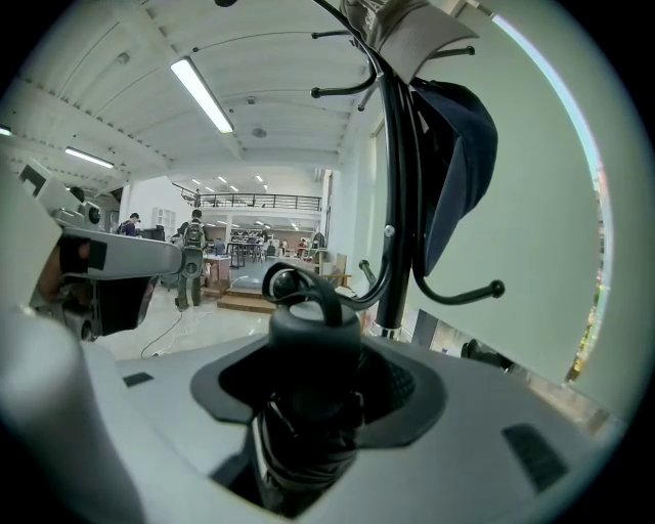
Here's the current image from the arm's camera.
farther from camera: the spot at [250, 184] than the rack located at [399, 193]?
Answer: Yep.
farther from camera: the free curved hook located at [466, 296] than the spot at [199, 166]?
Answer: Nope.
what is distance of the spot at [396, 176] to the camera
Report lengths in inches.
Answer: Looks like 5.8 inches.
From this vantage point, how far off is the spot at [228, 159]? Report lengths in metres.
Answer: Depth: 2.413 metres.
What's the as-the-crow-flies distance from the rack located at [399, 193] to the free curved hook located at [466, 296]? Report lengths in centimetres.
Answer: approx 13.8 centimetres
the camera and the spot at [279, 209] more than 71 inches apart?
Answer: Yep.
